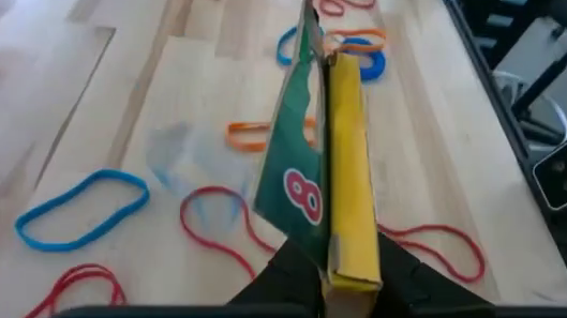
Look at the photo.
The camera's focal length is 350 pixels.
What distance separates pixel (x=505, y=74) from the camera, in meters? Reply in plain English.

Pixel (x=505, y=74) is at a depth of 1.705 meters.

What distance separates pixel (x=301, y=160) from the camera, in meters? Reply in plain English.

Pixel (x=301, y=160) is at a depth of 0.068 meters.

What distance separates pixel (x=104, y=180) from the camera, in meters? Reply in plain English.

Pixel (x=104, y=180) is at a depth of 0.229 meters.

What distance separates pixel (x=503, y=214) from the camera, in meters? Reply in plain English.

Pixel (x=503, y=214) is at a depth of 0.256 meters.

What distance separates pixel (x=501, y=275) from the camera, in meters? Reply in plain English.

Pixel (x=501, y=275) is at a depth of 0.225 meters.

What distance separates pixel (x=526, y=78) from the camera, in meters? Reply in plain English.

Pixel (x=526, y=78) is at a depth of 1.750 meters.

